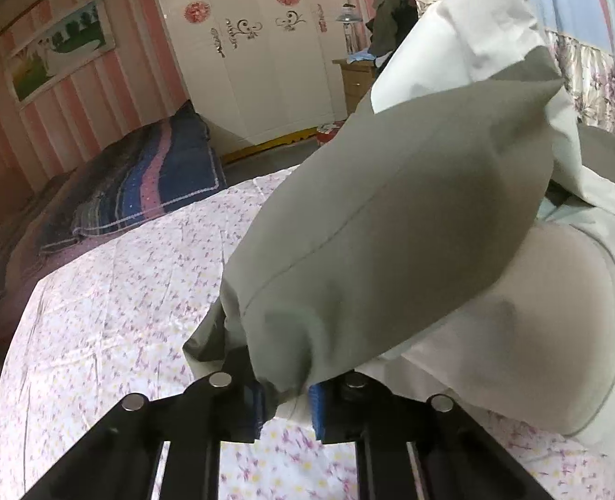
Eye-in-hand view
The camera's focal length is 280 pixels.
Distance of point (237, 210) from camera < 10 centimetres? no
How far off is point (257, 445) from whoever took this picture? In centimetres, please. Leave out the unit. 12.3
What is the direct line distance between point (210, 123) and point (257, 445)? In centimetres, please. Leave out the unit. 244.8
what depth is point (227, 234) at
In centimetres, please. Leave out the unit. 26.8
Are the camera and point (387, 367) separated by more than 30 centimetres? no
